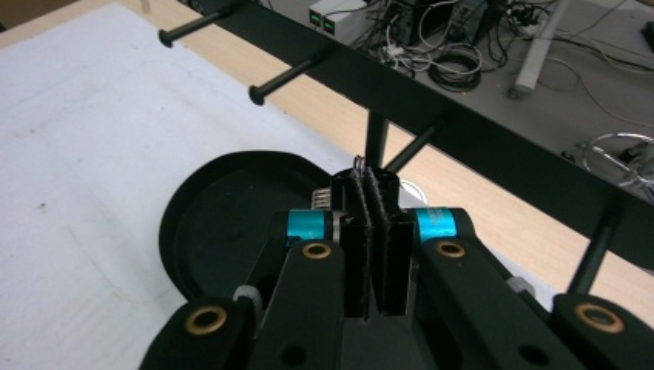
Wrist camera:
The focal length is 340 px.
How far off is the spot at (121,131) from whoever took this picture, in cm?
38.3 cm
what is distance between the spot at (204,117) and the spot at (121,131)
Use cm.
9.5 cm
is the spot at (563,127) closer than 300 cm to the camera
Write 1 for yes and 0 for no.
1
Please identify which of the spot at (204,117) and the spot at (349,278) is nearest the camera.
the spot at (349,278)
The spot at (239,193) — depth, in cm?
33.3 cm
